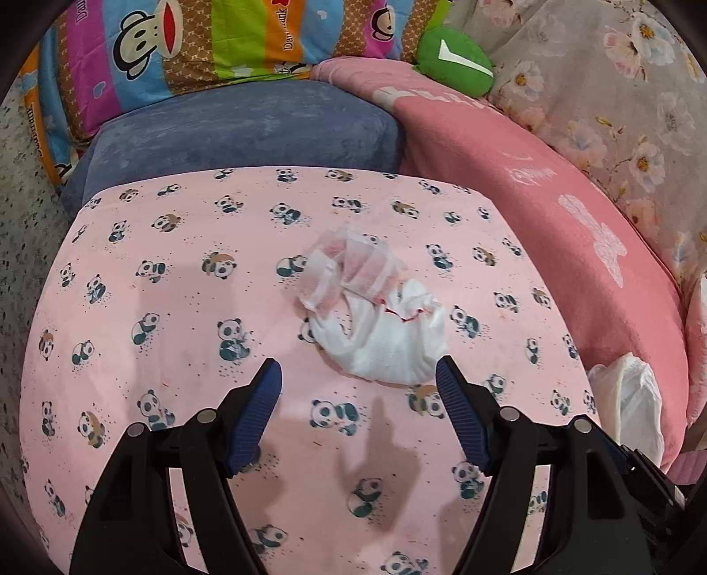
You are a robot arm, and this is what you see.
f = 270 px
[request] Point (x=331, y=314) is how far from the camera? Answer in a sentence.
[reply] The camera's distance to point (x=331, y=314) comes out to 21.9 cm.
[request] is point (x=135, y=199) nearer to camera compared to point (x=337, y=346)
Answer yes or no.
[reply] no
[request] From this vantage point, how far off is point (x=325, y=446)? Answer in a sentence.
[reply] Seen from the camera, point (x=325, y=446) lies at a depth of 16.4 cm.
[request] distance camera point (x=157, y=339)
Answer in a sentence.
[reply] The distance from the camera to point (x=157, y=339) is 17.2 cm.
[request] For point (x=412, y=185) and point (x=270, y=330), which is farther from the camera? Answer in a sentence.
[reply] Comparing how far point (x=412, y=185) and point (x=270, y=330) are from the camera, the farther is point (x=412, y=185).
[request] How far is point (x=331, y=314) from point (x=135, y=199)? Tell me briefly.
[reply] Straight-line distance, point (x=331, y=314) to point (x=135, y=199): 30.2 cm.
